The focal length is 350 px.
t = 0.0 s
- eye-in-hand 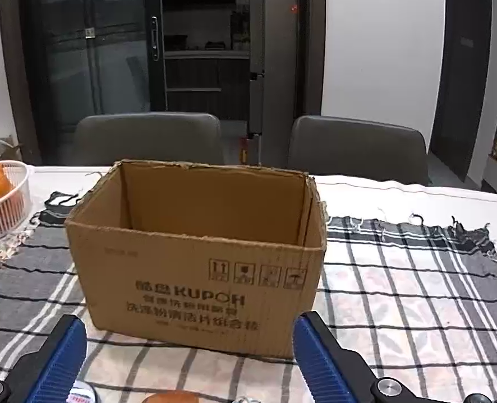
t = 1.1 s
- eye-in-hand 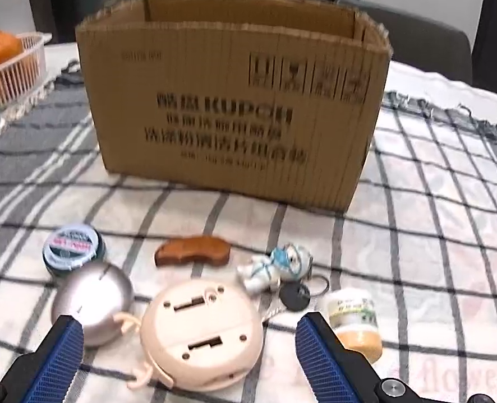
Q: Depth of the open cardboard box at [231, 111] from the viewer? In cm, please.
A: 24.8 centimetres
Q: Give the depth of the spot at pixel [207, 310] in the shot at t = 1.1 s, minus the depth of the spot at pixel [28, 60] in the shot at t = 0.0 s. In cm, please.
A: -128.4 centimetres
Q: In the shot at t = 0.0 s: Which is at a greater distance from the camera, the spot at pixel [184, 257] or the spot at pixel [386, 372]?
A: the spot at pixel [386, 372]
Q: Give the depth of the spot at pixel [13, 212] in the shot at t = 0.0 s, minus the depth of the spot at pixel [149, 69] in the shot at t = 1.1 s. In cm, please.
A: 27.4 centimetres
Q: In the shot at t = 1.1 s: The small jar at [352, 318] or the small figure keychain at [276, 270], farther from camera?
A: the small figure keychain
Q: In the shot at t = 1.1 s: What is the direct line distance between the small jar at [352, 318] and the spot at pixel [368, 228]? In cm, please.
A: 12.4 centimetres
